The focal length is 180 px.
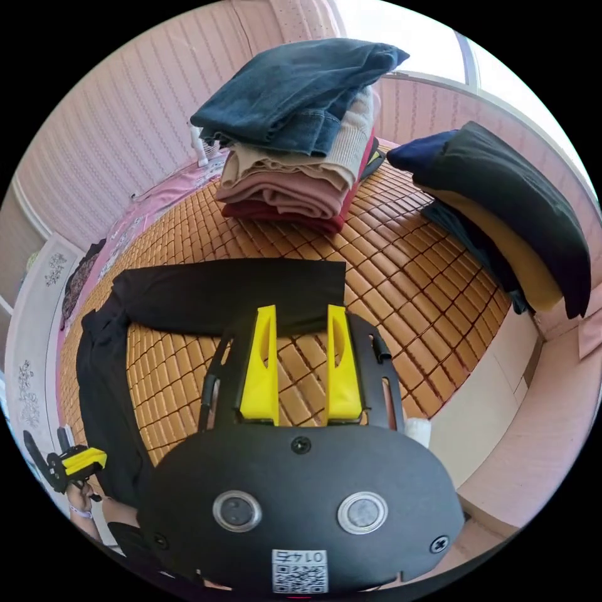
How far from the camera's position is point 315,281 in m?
0.193

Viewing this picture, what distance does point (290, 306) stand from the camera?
0.185 metres

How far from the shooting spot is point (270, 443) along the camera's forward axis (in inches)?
1.69

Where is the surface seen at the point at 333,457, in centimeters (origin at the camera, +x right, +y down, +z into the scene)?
(1.0, 4.4, 3.9)

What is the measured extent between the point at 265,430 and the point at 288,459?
1.2cm

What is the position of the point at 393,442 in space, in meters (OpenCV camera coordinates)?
(0.030, 0.043, 0.041)

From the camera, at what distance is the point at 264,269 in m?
0.213

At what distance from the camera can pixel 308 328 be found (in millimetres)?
172

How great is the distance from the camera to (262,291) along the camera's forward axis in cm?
20.0

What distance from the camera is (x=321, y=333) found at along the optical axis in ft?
0.558

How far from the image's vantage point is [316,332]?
0.171 m

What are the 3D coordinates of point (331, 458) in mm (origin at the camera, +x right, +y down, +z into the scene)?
(9, 44, 39)

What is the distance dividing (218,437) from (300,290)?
16.1cm

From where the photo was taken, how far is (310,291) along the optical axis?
0.188 m

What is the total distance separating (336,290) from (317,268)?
3.6cm
